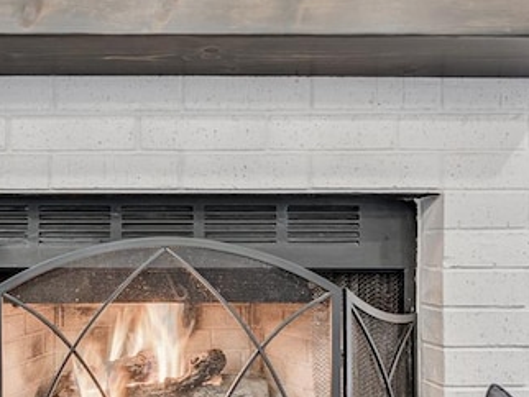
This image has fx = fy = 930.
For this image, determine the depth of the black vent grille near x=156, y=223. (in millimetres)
About 1802 mm from the camera.

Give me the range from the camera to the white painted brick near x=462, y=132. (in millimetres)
Around 1723 mm.

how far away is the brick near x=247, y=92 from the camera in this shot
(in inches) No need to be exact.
It's roughly 68 in from the lens.

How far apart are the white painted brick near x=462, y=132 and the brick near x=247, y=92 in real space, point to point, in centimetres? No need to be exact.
roughly 40 cm

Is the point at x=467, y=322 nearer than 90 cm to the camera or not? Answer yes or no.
No.

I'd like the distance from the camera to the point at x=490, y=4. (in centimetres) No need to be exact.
Around 147 cm.

